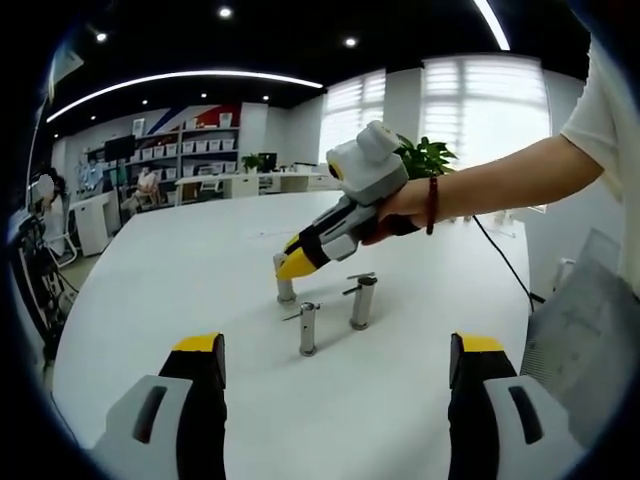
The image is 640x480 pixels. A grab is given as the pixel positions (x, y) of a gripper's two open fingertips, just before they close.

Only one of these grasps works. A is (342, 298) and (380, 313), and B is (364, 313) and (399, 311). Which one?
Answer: A

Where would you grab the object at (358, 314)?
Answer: [[345, 300], [380, 300]]

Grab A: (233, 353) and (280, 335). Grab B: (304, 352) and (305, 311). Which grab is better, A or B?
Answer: B

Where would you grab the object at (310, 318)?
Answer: [[280, 341], [332, 319]]

